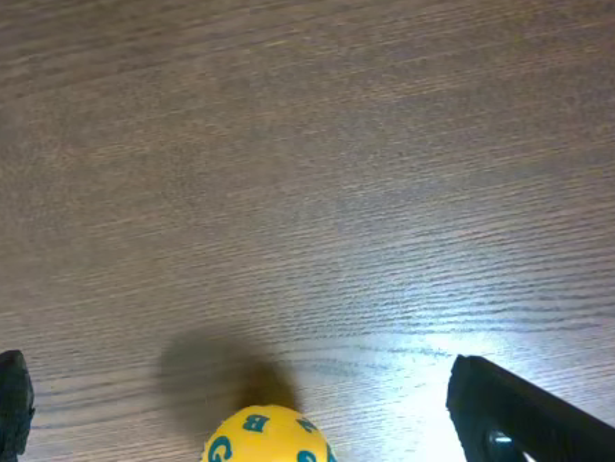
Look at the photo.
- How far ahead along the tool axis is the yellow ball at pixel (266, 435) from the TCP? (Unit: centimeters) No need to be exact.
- 6 centimeters.
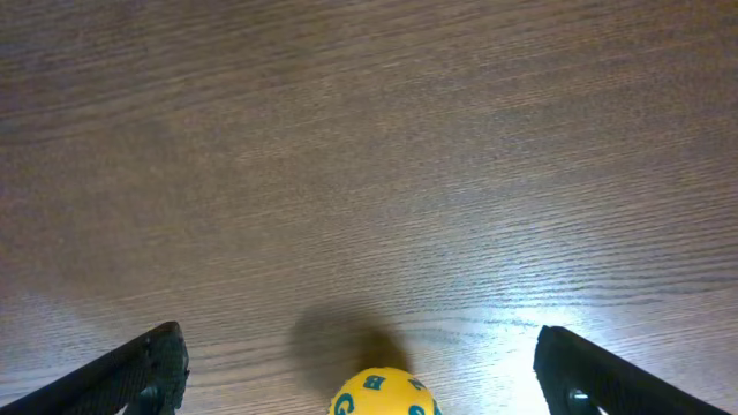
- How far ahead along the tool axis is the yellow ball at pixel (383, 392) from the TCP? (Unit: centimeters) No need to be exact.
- 6 centimeters.
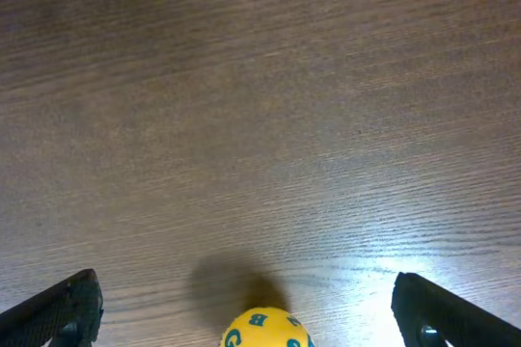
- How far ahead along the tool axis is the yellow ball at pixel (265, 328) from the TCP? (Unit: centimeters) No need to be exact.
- 6 centimeters.
